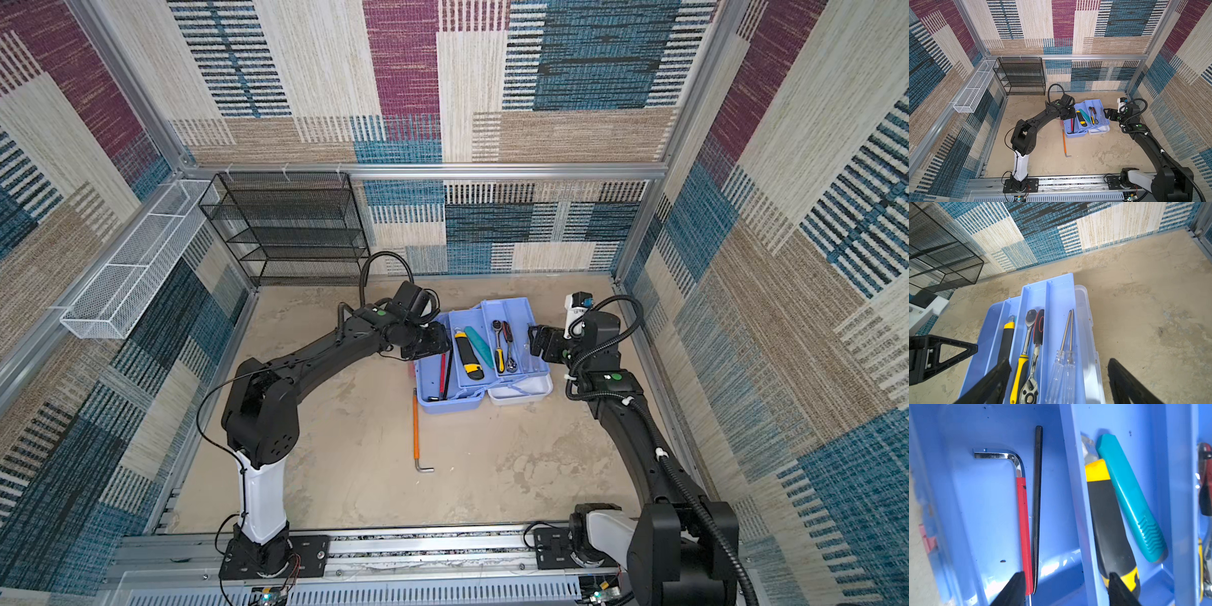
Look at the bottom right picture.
<question>right shift needed to reach the red-handled hex key near (1024, 526)?
a. Yes
b. No</question>
<answer>b</answer>
<question>How far is the fingertip position from the black rod near (1037, 501)?
a. 407mm
b. 767mm
c. 215mm
d. 114mm</question>
<answer>d</answer>
<question>How far does the hand have to reach forward to get level with the red-handled hex key near (1024, 526)?
a. 90mm
b. 133mm</question>
<answer>a</answer>
